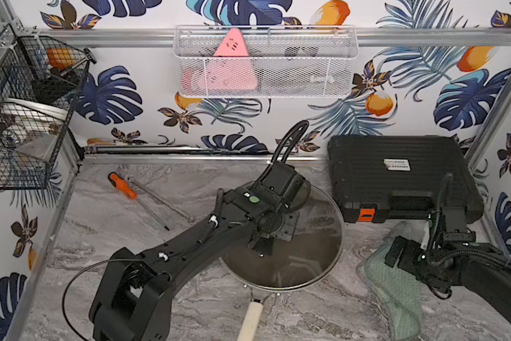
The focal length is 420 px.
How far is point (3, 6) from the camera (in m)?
0.886
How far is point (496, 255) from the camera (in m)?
0.644
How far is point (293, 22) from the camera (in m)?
0.935
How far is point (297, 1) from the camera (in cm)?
89.8
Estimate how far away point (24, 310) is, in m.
0.981
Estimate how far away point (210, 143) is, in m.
1.278
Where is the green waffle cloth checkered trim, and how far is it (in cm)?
(399, 293), 94.4 cm
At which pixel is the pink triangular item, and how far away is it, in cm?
(230, 66), 93.2 cm
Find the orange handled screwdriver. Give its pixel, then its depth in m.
(114, 178), 1.162 m
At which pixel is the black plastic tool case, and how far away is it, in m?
(384, 177), 1.113 m
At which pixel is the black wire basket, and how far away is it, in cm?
(7, 128), 85.9 cm
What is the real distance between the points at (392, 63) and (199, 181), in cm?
58.2
